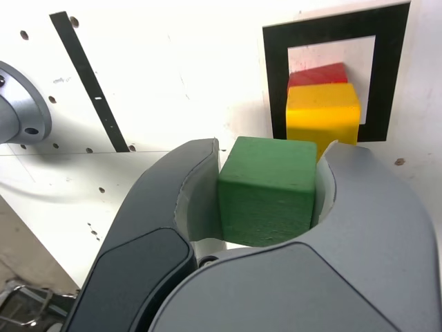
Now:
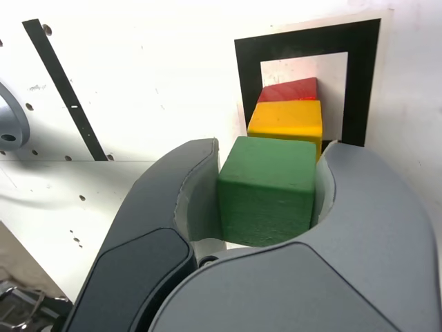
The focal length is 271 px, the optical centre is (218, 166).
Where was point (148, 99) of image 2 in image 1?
[173, 89]
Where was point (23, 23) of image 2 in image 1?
[51, 15]
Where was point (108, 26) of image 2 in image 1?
[135, 17]
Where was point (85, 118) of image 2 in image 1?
[109, 110]
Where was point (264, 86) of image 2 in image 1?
[291, 72]
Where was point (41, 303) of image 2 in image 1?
[49, 300]
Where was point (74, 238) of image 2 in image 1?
[91, 232]
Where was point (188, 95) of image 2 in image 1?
[213, 83]
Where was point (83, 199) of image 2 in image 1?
[103, 191]
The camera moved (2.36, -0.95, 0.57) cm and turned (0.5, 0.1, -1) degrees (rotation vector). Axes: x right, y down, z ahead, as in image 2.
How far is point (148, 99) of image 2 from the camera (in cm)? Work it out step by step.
Match in image 1: (173, 89)
Lens distortion: small
Without the rotation = (173, 89) rotated by (-0.5, -0.1, 1) degrees = (174, 91)
Parallax in x = 174 - 148 = 26 px
Pixels from centre = 174 - 218 = -44 px
Depth = (focal length * move right - pixels from centre * move ahead) / parallax = (271 * 2.36 - (-44) * 0.57) / 26 = (639.56 - (-25.08)) / 26 = 664.64 / 26 = 25.6 cm
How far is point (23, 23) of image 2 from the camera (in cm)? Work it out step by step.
Match in image 1: (51, 15)
Lens distortion: small
Without the rotation = (51, 15) rotated by (-0.5, -0.1, 1) degrees = (54, 15)
Parallax in x = 54 - 23 = 31 px
Pixels from centre = 54 - 218 = -164 px
Depth = (focal length * move right - pixels from centre * move ahead) / parallax = (271 * 2.36 - (-164) * 0.57) / 31 = (639.56 - (-93.48)) / 31 = 733.04 / 31 = 23.6 cm
